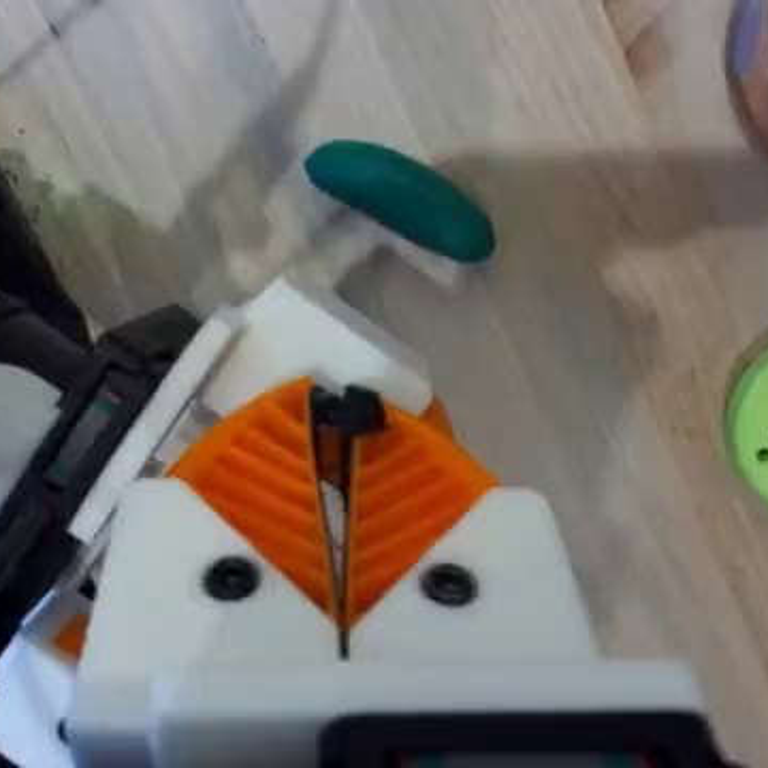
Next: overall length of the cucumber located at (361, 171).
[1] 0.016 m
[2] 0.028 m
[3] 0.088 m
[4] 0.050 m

3

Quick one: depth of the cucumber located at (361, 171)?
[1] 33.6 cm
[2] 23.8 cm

1

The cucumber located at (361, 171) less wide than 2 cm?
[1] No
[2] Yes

1

